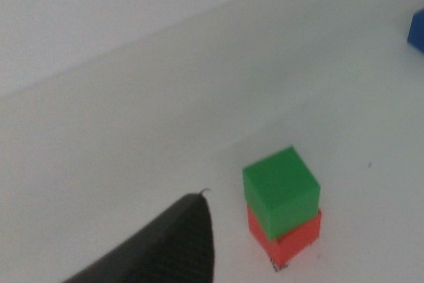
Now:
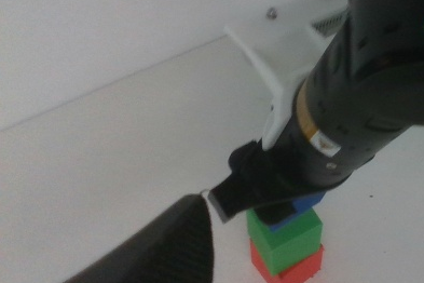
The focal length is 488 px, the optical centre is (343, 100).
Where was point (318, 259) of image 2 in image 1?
[317, 225]
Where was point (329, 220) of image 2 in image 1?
[327, 188]
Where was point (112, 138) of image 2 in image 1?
[106, 110]
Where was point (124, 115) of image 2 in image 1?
[117, 86]
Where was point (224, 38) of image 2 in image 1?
[219, 10]
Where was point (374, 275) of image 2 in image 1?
[374, 241]
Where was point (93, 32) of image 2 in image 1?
[83, 1]
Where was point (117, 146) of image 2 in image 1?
[110, 117]
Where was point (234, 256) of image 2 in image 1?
[231, 224]
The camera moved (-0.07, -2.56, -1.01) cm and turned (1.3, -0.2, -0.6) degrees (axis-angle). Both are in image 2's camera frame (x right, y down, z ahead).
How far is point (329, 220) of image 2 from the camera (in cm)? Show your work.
Same point in image 1: (327, 188)
Lens distortion: small
Corrected for the turn = (327, 188) rotated by (-1.3, 0.2, 0.6) degrees = (328, 199)
Shift in y = 199 − 220 = -21 px
Pixels from centre = 199 − 100 = 99 px
Depth = (focal length × move down − pixels from centre × move ahead) ÷ shift = (488 × (-2.56) − 99 × (-1.01)) ÷ (-21) = (-1249.28 − (-99.99)) ÷ (-21) = -1149.29 ÷ (-21) = 54.7 cm
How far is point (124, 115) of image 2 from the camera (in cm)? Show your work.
Same point in image 1: (117, 86)
Lens distortion: small
Corrected for the turn = (117, 86) rotated by (-1.3, 0.2, 0.6) degrees = (119, 95)
Shift in y = 95 − 115 = -20 px
Pixels from centre = 95 − 100 = -5 px
Depth = (focal length × move down − pixels from centre × move ahead) ÷ shift = (488 × (-2.56) − (-5) × (-1.01)) ÷ (-20) = (-1249.28 − 5.05) ÷ (-20) = -1254.33 ÷ (-20) = 62.7 cm
